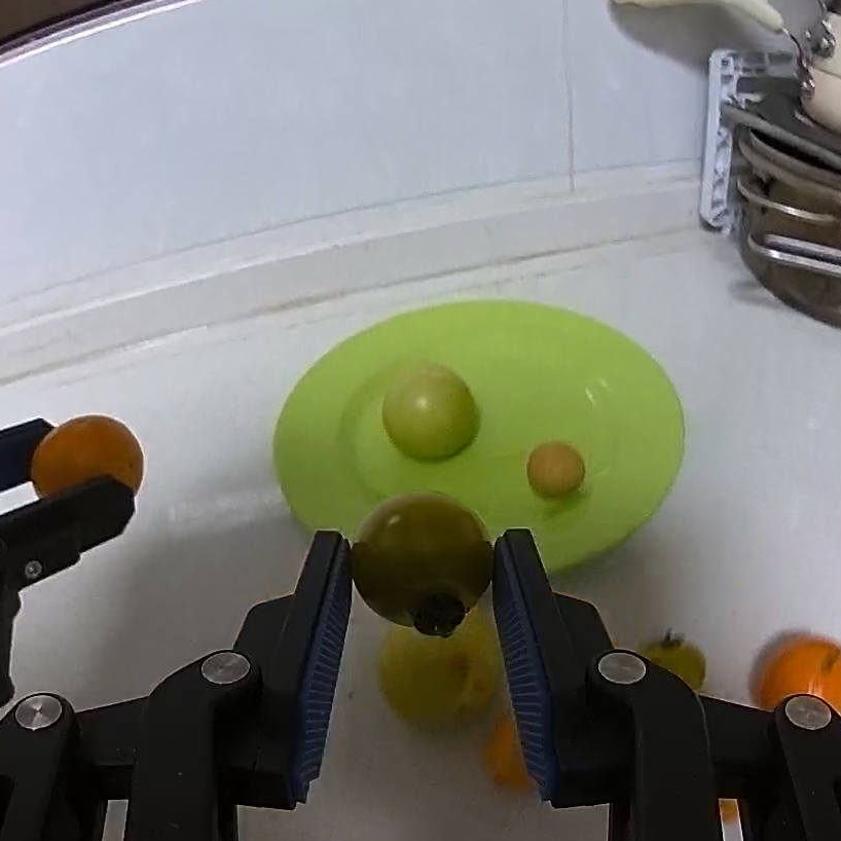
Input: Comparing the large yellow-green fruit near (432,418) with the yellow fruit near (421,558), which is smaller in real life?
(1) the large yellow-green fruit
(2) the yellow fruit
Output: (2) the yellow fruit
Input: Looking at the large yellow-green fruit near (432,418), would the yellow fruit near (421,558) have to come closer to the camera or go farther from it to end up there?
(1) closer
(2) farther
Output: (2) farther
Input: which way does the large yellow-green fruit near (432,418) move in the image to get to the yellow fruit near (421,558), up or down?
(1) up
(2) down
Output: (2) down
